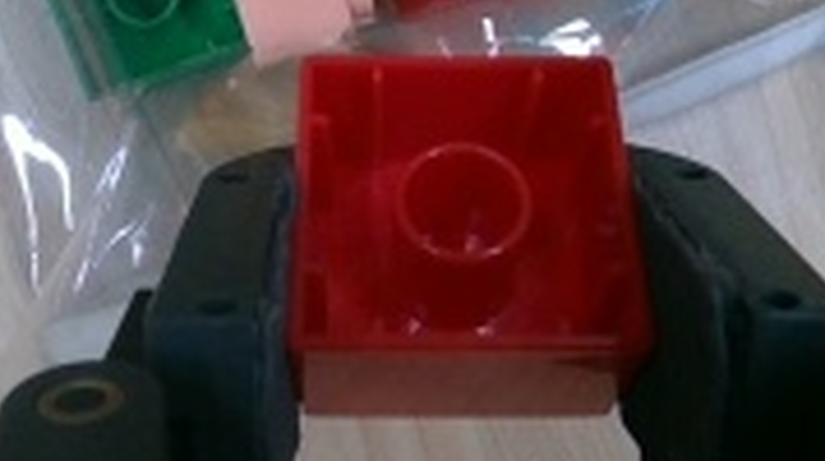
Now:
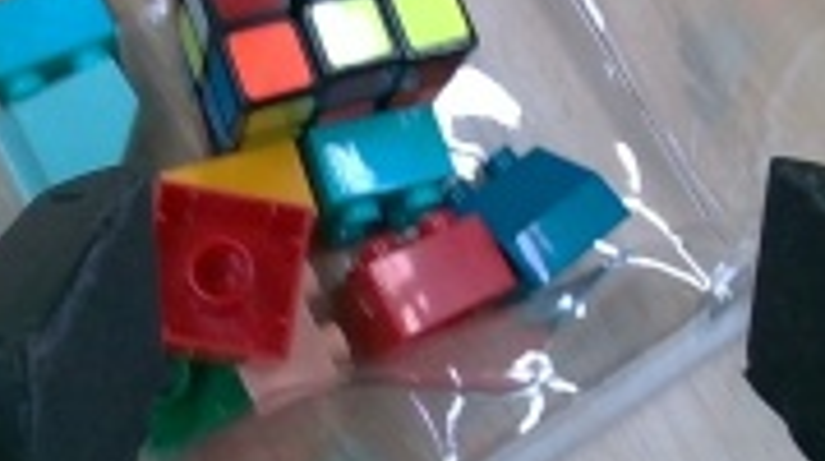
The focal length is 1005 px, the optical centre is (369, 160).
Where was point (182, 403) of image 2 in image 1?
[161, 28]
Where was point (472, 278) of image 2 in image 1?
out of view
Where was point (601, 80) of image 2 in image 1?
out of view
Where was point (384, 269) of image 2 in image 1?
out of view
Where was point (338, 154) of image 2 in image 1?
out of view
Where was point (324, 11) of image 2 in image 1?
out of view
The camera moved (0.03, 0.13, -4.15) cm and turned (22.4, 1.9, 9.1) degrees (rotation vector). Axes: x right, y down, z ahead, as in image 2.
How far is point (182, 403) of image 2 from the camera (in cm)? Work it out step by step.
Same point in image 1: (161, 28)
Lens distortion: small
With the camera's turn undone = (161, 28) rotated by (-22.4, -1.9, -9.1) degrees = (132, 466)
Shift in y = 466 − 403 = 63 px
Pixels from centre = 466 − 160 = 306 px
Depth = (focal length × move down − pixels from centre × move ahead) ÷ shift = (1005 × 0.13 − 306 × (-4.15)) ÷ 63 = (130.65 − (-1269.9)) ÷ 63 = 1400.55 ÷ 63 = 22.2 cm
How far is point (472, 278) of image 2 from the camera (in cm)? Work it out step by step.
Same point in image 1: out of view, so can't triangulate
Estimated depth ≈ 22.9 cm
